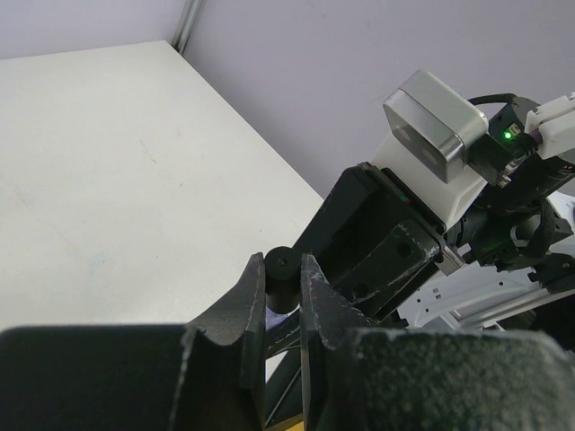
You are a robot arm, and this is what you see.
> Say whether the point at (393,271) sits closer to the lens than the black cap at (281,274) does. True or false?
False
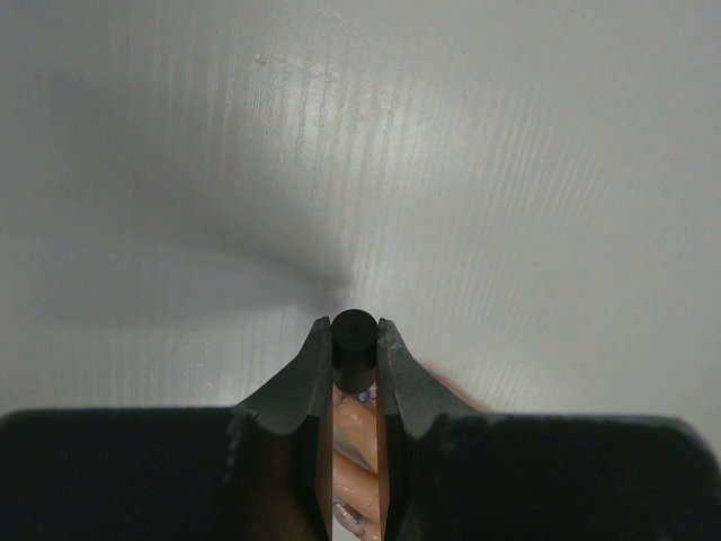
> Say whether the point at (214,228) sits closer to the lens than the point at (526,249) does. True or false?
True
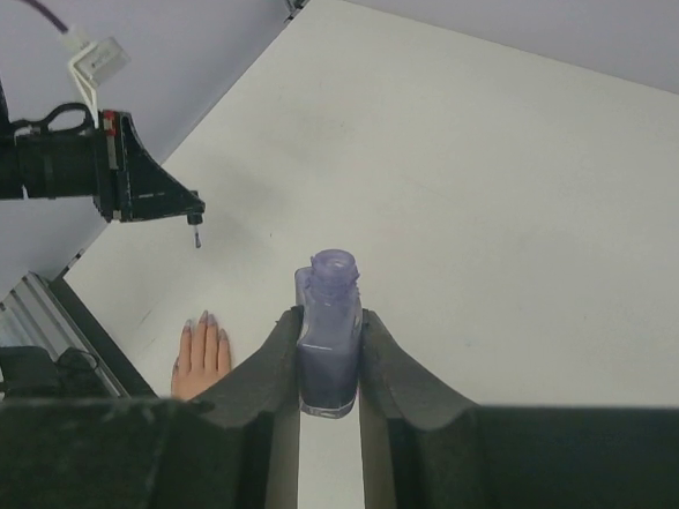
> Say whether the purple polish bottle at (328,351) sits closer to the lens than the point at (651,346) does. True or false?
True
